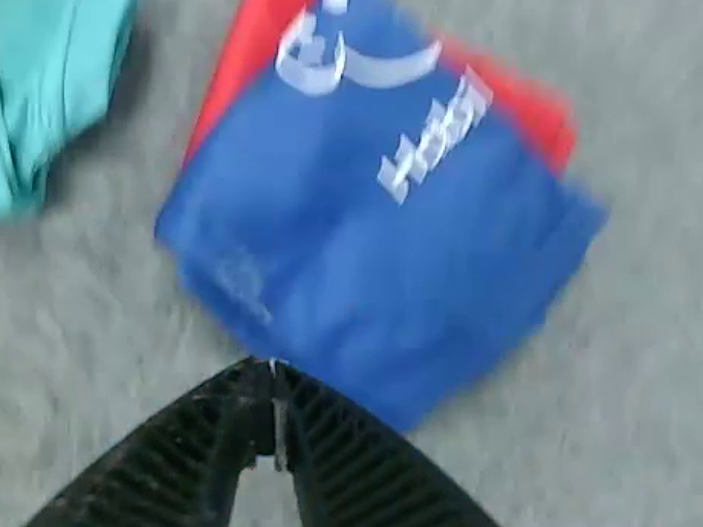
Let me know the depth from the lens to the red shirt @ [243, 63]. ~0.296 m
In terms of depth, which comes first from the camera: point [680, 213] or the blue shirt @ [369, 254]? The blue shirt @ [369, 254]
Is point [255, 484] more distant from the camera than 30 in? No
